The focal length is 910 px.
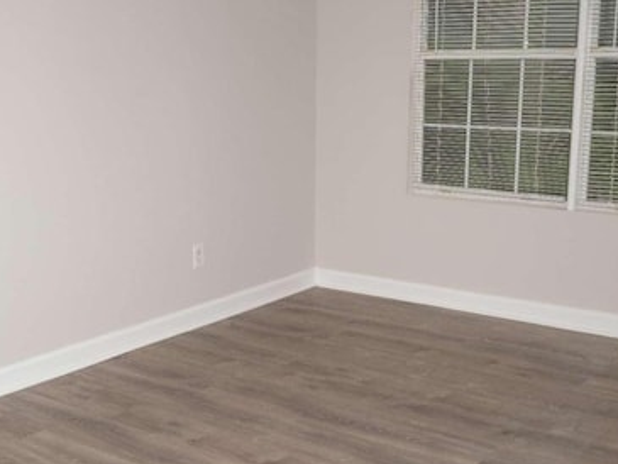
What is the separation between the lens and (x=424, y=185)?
4.88 meters

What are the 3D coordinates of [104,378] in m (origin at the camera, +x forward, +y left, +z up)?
(3.71, 0.85, -0.61)

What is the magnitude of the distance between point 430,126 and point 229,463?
2.46 metres

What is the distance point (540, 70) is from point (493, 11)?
0.38 metres

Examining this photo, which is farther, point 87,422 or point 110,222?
point 110,222

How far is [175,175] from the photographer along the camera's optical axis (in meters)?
4.23

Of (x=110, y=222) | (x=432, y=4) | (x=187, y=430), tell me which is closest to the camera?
(x=187, y=430)

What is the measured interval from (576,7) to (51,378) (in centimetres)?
289

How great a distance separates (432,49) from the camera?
15.6 feet

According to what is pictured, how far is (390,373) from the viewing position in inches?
150

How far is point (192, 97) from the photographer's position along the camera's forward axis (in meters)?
4.29

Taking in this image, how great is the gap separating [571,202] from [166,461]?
2.44m

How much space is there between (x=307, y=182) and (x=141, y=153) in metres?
1.36

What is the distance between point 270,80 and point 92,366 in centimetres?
183

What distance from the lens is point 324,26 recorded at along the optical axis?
5.07 meters

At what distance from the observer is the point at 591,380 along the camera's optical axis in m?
3.80

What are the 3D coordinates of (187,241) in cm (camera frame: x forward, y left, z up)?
(436, 59, -4)

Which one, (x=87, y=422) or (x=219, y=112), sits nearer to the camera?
(x=87, y=422)

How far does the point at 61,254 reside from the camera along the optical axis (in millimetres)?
3716

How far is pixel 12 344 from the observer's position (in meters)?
3.55

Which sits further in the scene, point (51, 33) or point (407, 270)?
point (407, 270)

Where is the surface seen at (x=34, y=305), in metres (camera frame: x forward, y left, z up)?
(3.62, 1.12, -0.30)

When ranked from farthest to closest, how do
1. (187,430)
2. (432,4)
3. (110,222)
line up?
(432,4)
(110,222)
(187,430)
